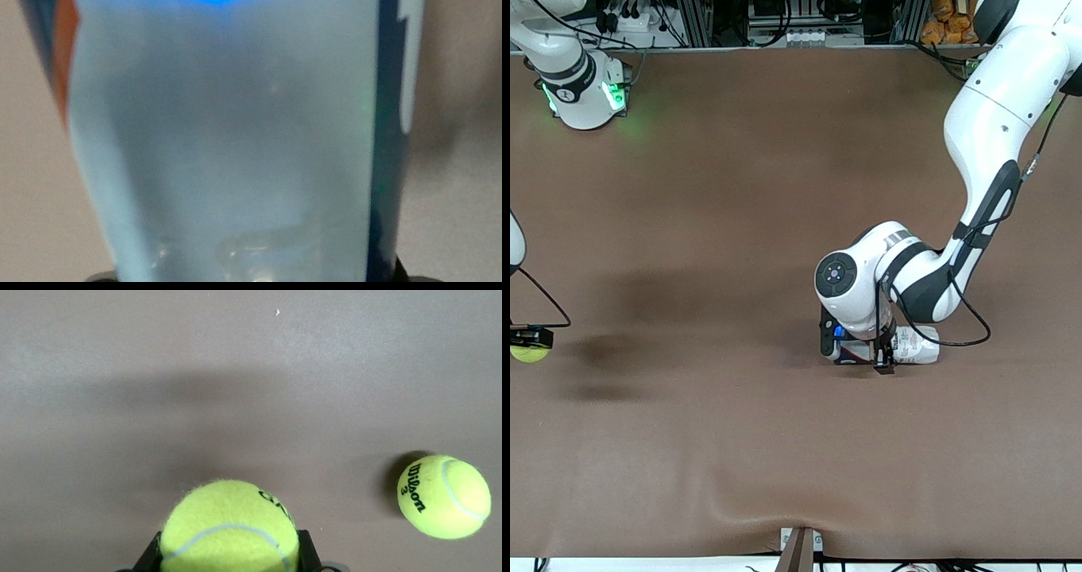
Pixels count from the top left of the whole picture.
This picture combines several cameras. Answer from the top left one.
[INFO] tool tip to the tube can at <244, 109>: 3 inches
